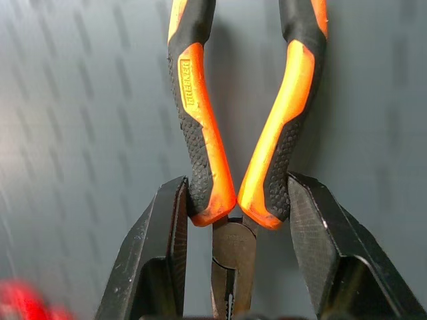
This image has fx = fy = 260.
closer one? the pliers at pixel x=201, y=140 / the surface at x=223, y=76 pliers at pixel x=201, y=140
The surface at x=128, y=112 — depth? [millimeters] 136
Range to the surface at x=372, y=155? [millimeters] 109
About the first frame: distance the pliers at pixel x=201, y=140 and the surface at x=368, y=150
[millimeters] 72
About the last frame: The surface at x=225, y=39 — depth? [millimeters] 117
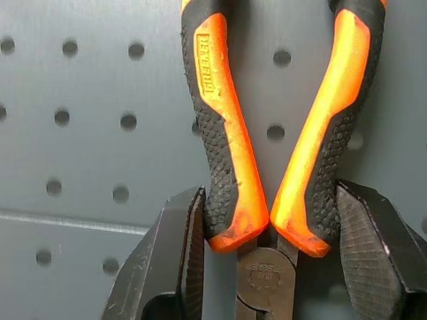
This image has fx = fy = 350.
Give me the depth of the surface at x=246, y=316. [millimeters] 95
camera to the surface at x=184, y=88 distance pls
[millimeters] 113
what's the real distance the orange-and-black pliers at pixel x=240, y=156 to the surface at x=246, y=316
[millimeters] 44
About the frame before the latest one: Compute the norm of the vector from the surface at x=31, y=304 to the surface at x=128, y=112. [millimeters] 154
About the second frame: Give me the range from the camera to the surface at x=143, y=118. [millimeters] 115
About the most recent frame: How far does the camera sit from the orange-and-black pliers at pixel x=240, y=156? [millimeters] 91
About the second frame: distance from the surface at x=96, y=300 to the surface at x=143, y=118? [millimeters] 61
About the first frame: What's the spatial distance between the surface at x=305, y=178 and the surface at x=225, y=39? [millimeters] 72
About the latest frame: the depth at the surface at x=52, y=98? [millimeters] 121
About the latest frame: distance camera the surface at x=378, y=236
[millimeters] 69
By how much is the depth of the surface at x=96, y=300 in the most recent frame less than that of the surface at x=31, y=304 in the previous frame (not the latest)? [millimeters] 65
